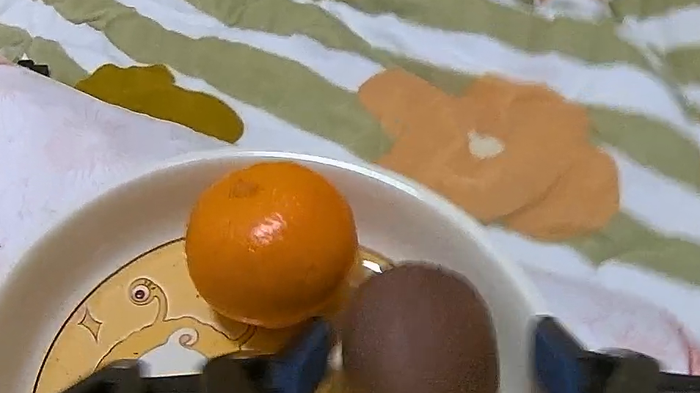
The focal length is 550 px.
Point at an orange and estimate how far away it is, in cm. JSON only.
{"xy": [270, 245], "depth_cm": 16.2}
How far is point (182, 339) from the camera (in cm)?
17.7
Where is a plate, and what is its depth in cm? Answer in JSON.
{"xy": [52, 254], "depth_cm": 16.5}
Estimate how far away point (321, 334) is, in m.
0.128
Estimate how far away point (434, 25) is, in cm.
66.2
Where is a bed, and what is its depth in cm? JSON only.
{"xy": [15, 159], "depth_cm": 22.5}
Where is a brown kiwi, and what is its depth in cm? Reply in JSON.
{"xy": [419, 368], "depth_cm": 13.1}
